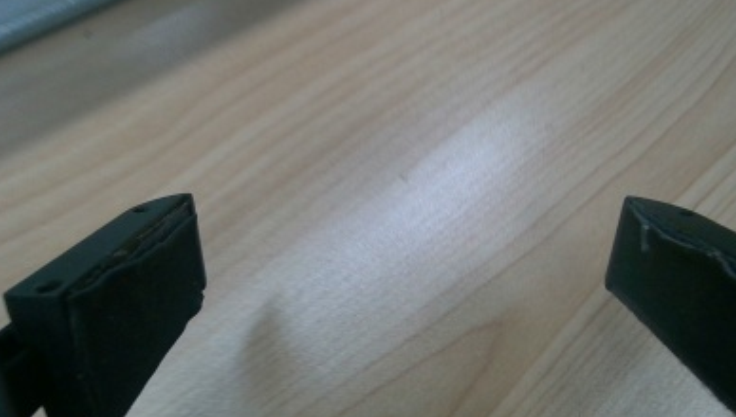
closer to viewer the point at (420,378) vs the point at (0,118)	the point at (420,378)
the point at (681,150) depth from viewpoint	5.5 inches
spatial distance the point at (2,220) to the point at (448,270)	5.7 inches
nearer to lens (the point at (2,220) / the point at (264,374))	the point at (264,374)
the point at (327,306) distance from the point at (420,378)	1.3 inches
sensor-to-point at (448,270) distance	4.9 inches
